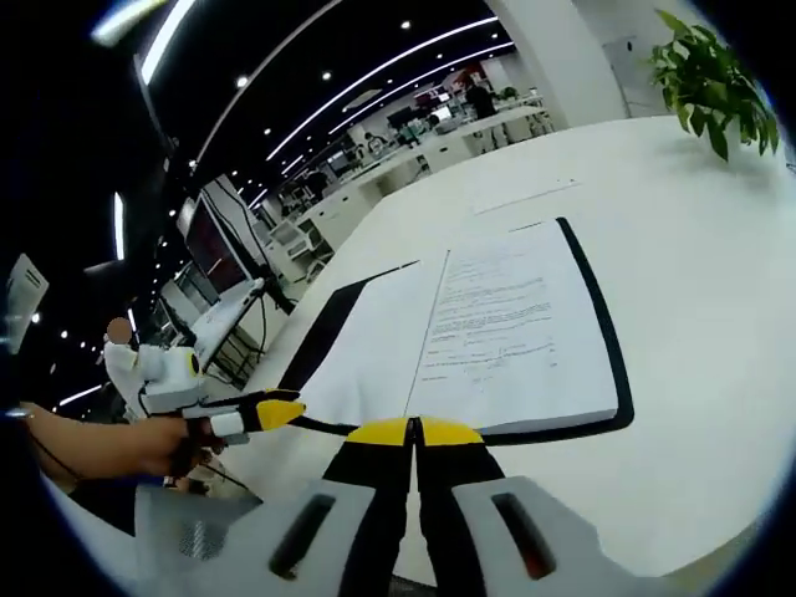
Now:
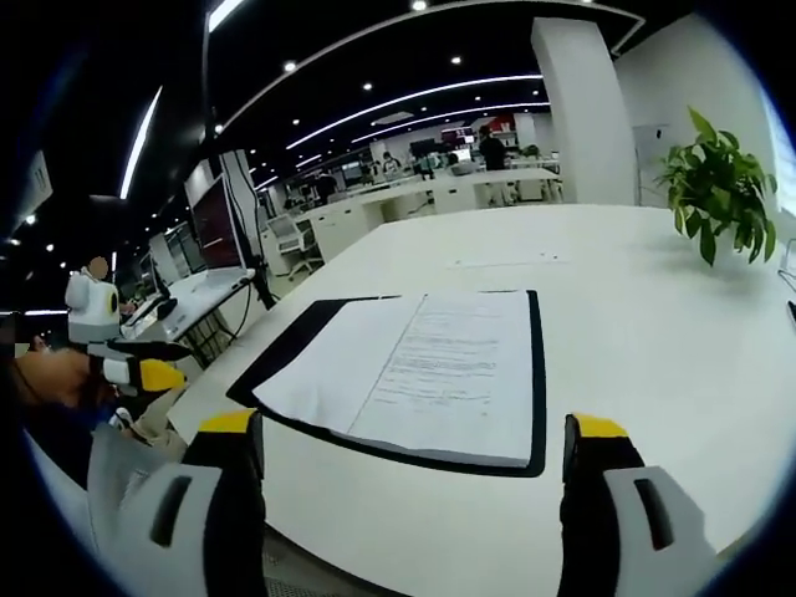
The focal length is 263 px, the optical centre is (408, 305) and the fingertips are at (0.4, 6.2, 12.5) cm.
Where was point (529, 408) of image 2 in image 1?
[601, 344]
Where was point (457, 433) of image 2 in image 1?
[528, 395]
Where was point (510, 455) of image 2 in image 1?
[594, 409]
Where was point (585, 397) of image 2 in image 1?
[653, 318]
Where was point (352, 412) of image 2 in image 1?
[401, 400]
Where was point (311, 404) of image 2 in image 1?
[354, 403]
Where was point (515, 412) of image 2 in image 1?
[586, 353]
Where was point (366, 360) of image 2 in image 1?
[402, 336]
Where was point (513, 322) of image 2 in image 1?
[552, 254]
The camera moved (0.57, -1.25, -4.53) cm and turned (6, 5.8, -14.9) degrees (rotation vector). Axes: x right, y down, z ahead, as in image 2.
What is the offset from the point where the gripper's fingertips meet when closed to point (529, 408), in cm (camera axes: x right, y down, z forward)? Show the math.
Same point in image 1: (601, 344)
Lens distortion: too large to triangulate
Estimated depth ~ 22.6 cm
Right of the camera ~ 12.0 cm
Down from the camera ~ 10.3 cm
From the fingertips = (right, down, depth) - fingertips = (12.0, 10.3, 22.6) - (0.4, 6.2, 12.5) = (11.6, 4.1, 10.1) cm
Is that point where the fingertips would close? no
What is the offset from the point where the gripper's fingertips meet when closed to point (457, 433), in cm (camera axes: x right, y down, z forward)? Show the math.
Same point in image 1: (528, 395)
Lens distortion: too large to triangulate
Estimated depth ~ 22.5 cm
Right of the camera ~ 4.7 cm
Down from the camera ~ 12.2 cm
From the fingertips = (right, down, depth) - fingertips = (4.7, 12.2, 22.5) - (0.4, 6.2, 12.5) = (4.3, 6.0, 10.0) cm
Is that point where the fingertips would close? no
